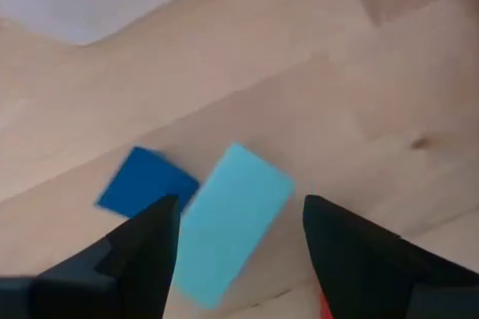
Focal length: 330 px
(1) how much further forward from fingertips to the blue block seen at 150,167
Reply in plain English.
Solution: Along the gripper's pointing direction, the blue block seen at 150,167 lies ahead of the fingertips by 33 millimetres.
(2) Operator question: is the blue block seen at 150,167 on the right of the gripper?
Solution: no
